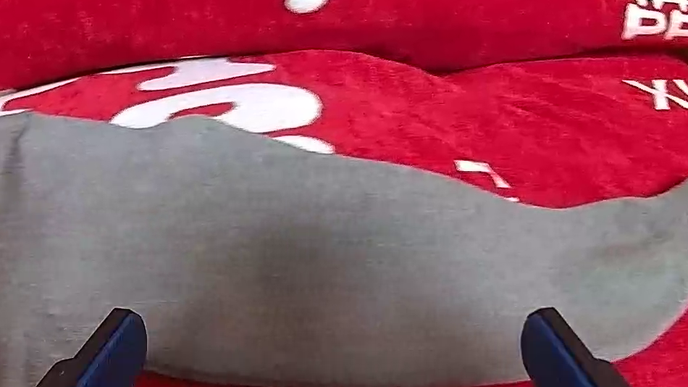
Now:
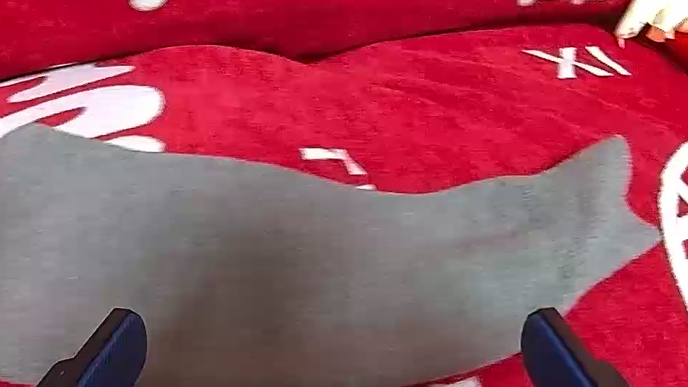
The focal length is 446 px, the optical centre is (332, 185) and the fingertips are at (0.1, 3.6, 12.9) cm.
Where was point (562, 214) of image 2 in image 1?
[677, 232]
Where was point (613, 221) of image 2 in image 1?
out of view
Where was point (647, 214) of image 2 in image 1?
out of view
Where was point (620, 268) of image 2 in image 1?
out of view
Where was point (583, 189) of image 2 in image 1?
out of view
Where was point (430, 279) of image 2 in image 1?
[579, 281]
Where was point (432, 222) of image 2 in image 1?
[572, 233]
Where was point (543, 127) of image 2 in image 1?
[652, 155]
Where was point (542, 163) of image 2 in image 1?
[656, 187]
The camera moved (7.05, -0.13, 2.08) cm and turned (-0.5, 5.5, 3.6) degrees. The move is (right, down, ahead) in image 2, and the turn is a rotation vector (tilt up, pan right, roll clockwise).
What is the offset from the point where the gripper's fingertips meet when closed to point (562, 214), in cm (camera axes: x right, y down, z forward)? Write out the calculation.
Match in image 1: (677, 232)
Lens distortion: too large to triangulate
Depth by eye ≈ 21.1 cm
Right of the camera ≈ 12.1 cm
Down from the camera ≈ 1.5 cm
From the fingertips = (right, down, depth) - fingertips = (12.1, 1.5, 21.1) - (0.1, 3.6, 12.9) = (12.0, -2.1, 8.2) cm
Between the fingers? no
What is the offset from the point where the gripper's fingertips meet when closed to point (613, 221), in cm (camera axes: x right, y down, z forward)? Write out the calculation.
Match in image 1: out of view, so can't triangulate
Depth by eye ≈ 20.6 cm
Right of the camera ≈ 15.2 cm
Down from the camera ≈ 1.9 cm
From the fingertips = (right, down, depth) - fingertips = (15.2, 1.9, 20.6) - (0.1, 3.6, 12.9) = (15.1, -1.7, 7.7) cm
Between the fingers? no
